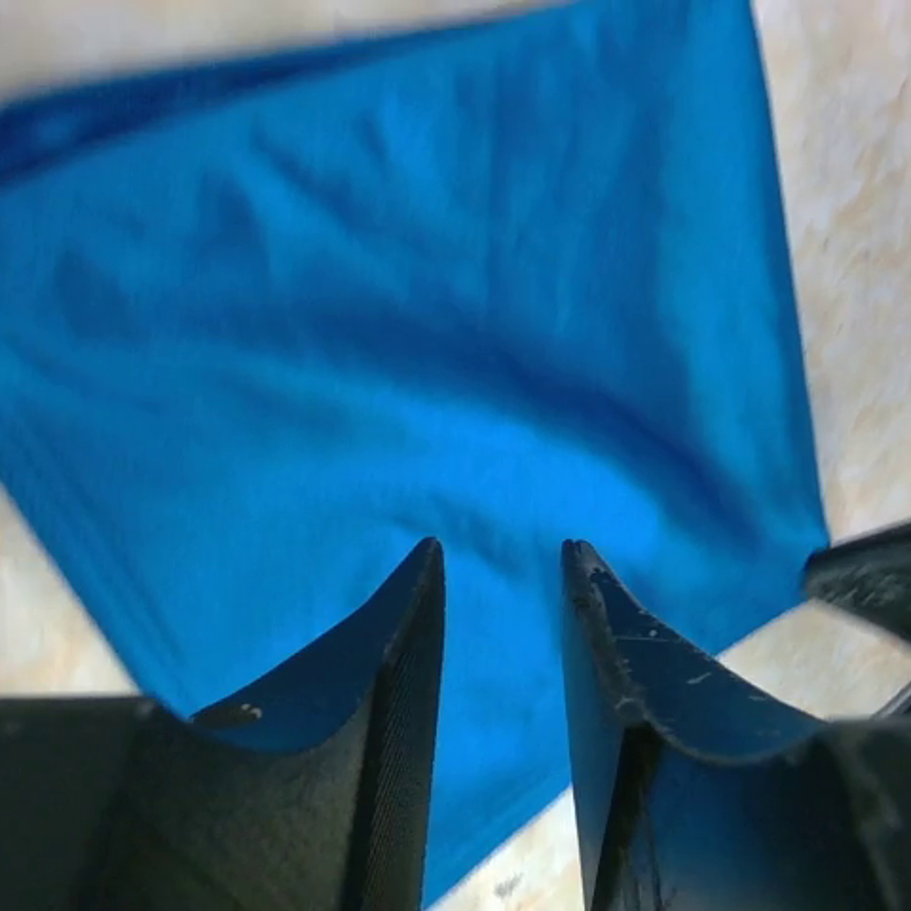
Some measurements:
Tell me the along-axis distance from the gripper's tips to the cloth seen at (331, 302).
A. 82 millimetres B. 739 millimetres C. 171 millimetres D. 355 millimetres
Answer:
A
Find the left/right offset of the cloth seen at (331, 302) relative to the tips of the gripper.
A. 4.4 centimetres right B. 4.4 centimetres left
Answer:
B
